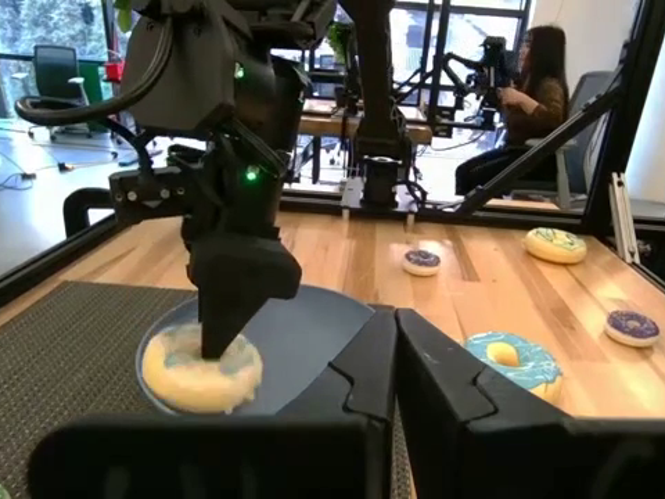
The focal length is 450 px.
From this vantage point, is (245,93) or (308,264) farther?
(308,264)

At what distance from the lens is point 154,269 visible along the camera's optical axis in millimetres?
534

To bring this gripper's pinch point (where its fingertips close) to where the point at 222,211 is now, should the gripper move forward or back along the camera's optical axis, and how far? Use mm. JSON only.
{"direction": "forward", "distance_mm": 184}

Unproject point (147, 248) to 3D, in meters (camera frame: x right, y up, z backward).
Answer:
(-0.237, 0.001, -0.589)

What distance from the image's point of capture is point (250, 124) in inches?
10.94

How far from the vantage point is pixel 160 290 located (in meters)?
0.486

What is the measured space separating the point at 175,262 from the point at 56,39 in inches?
182.04

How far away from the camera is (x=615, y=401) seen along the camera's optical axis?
0.346 meters

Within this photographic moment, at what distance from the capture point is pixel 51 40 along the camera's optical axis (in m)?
4.105

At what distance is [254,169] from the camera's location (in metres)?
0.291

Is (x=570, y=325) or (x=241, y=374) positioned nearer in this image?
(x=241, y=374)

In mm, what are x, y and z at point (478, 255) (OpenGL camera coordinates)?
(206, -9, -622)

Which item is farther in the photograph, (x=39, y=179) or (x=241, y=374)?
(x=39, y=179)

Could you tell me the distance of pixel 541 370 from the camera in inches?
13.16

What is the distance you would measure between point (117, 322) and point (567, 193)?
752 mm

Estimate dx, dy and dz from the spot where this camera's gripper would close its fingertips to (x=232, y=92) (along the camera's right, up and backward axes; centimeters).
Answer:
(-6.8, 10.2, -12.9)

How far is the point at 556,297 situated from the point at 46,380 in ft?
1.673

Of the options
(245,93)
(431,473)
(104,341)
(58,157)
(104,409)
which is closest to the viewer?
(431,473)

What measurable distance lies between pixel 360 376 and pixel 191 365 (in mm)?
258

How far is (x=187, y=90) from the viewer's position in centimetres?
23.4

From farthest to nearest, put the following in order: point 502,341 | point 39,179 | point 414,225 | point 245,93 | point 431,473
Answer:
point 39,179 > point 414,225 > point 502,341 > point 245,93 > point 431,473

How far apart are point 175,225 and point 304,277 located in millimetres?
254

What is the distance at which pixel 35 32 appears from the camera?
4.060 m

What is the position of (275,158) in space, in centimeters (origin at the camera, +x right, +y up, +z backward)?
(-3.6, 5.8, -29.1)

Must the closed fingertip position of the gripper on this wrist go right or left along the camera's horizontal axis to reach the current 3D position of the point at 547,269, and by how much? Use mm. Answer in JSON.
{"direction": "right", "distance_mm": 274}

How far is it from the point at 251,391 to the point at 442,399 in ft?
0.870

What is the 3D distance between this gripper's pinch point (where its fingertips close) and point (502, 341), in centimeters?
29.7
